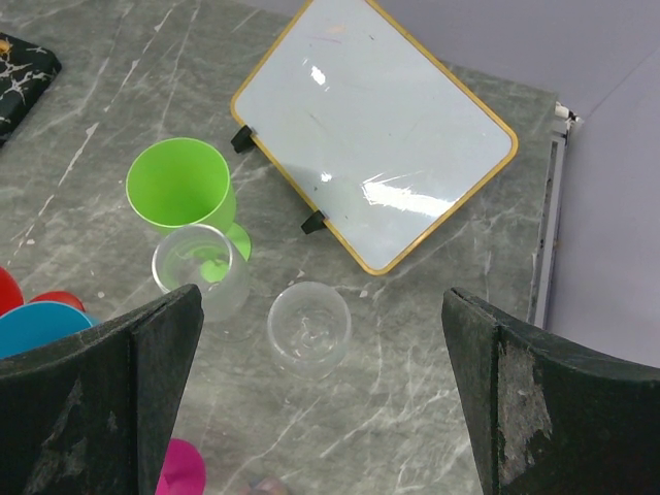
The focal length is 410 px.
Operator: Checking: how far is the spot at pixel (103, 369) from the spot at pixel (209, 389) in inches?
Robot: Roughly 14.9 in in a straight line.
Operator: Checking: how far is the spot at pixel (45, 128) from the spot at pixel (567, 41) in inches?
Robot: Roughly 27.1 in in a straight line.
Operator: Checking: how far is the spot at pixel (597, 211) from the spot at pixel (363, 272) in inches?
Robot: Roughly 11.6 in in a straight line.
Operator: The spot at pixel (103, 369) is how far from the camera in inches?
Robot: About 3.3 in from the camera.
Operator: Need the closer of the spot at pixel (45, 128) and the spot at pixel (358, 376) to the camera.
Robot: I'd say the spot at pixel (358, 376).
Operator: Which one is farther, camera-wise: the spot at pixel (567, 41) or the spot at pixel (209, 389)?
Robot: The spot at pixel (567, 41) is farther.
Operator: Estimate the distance from the camera to the spot at pixel (363, 272). Report lengths in inches.
Robot: That's 19.1 in.
Operator: please estimate depth for the spot at pixel (597, 211)
Report lengths in inches.
Robot: That's 19.3 in.
